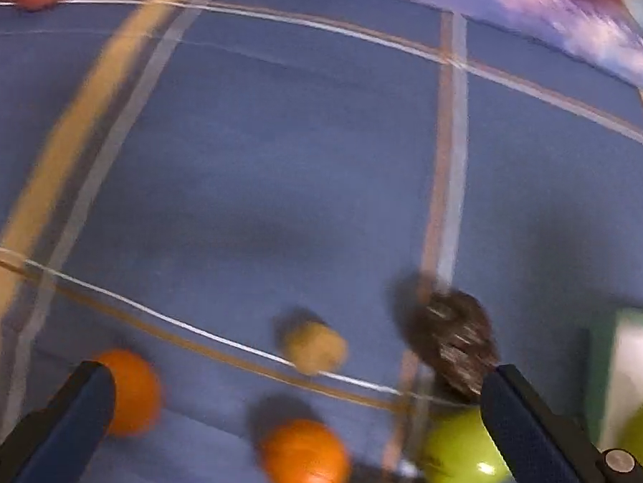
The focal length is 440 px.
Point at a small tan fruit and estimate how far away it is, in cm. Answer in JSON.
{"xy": [313, 346], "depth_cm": 19.1}
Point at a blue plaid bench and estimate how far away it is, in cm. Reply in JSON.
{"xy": [257, 160], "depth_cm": 24.7}
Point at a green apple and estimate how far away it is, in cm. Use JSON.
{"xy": [463, 452], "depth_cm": 16.0}
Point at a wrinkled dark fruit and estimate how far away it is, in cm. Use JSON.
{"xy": [451, 343], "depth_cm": 18.4}
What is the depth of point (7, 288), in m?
0.210
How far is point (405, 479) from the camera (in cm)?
18.3
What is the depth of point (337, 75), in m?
0.275
